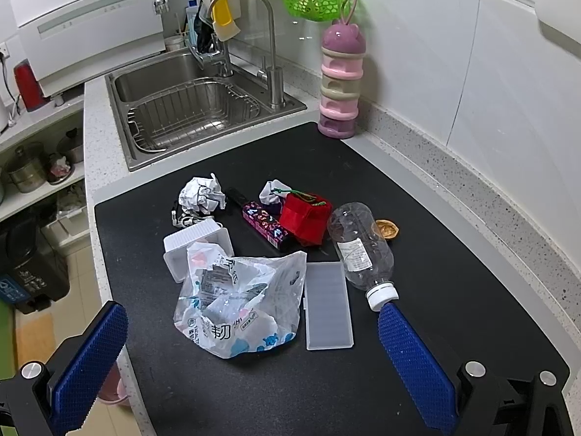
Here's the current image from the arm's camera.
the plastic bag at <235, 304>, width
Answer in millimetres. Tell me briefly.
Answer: From the image, the width of the plastic bag at <235, 304> is estimated at 130 mm.
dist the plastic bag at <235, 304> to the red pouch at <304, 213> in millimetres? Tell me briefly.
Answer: distance from the plastic bag at <235, 304> to the red pouch at <304, 213> is roughly 132 mm
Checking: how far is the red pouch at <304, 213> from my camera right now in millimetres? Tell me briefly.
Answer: The red pouch at <304, 213> appears at a camera distance of 350 mm.
